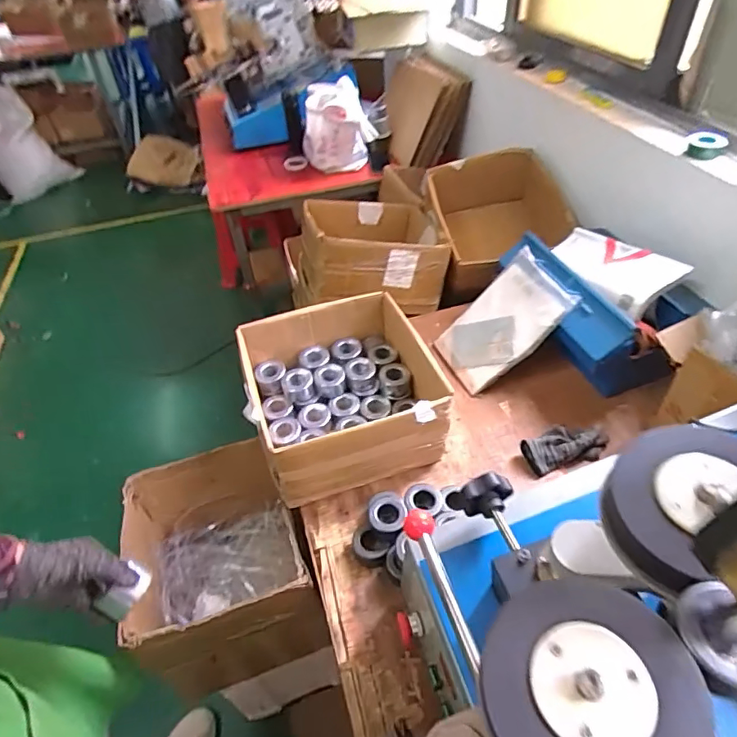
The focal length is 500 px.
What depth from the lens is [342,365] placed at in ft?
3.315

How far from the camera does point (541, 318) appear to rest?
98.0cm

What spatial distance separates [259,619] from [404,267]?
0.773 meters

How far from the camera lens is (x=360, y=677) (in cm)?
68.9

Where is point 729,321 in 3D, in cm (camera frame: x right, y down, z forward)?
(56.6, -7.4, 78.2)

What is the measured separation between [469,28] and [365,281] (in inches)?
48.34

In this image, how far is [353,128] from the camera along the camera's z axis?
166.6cm

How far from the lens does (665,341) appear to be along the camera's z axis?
2.807 ft

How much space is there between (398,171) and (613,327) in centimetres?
108.4

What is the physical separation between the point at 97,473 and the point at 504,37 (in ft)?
6.774

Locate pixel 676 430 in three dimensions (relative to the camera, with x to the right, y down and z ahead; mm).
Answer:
(258, 52, 417)

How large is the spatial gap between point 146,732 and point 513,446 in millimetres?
1012

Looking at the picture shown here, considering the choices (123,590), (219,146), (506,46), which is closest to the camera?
(123,590)

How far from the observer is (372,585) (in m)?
0.770

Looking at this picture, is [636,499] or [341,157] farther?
[341,157]

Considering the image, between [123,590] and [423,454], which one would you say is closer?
[123,590]

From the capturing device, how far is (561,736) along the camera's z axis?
0.985 ft

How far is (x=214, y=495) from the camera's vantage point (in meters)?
1.033

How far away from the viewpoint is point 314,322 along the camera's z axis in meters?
1.008

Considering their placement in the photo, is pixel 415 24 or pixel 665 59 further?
pixel 415 24

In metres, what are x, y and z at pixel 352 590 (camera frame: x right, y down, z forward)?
(-0.025, 0.342, 0.769)

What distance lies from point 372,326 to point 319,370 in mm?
147

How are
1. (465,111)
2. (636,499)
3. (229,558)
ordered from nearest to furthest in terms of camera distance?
1. (636,499)
2. (229,558)
3. (465,111)
